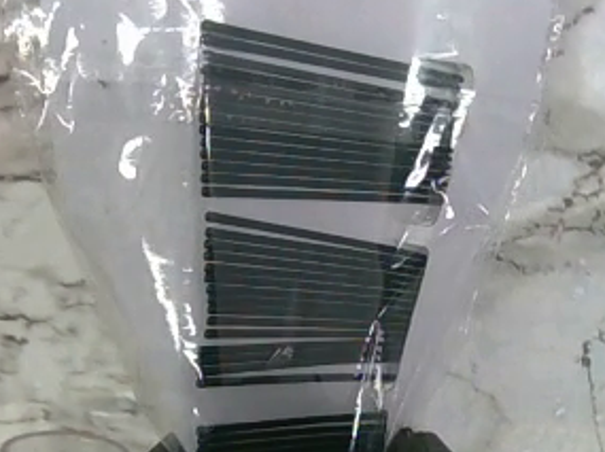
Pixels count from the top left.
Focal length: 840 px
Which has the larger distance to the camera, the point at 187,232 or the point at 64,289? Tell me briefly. The point at 64,289 lies farther out.
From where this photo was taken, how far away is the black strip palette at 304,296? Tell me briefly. The black strip palette at 304,296 sits about 0.132 m away.
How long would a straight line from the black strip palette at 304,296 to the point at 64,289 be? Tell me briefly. Best guess: 0.134 m.
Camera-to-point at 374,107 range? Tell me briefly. 0.129 m from the camera.
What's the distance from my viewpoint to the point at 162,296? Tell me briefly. Approximately 0.131 m.
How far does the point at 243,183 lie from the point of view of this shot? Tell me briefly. The camera is 0.129 m from the point at 243,183.
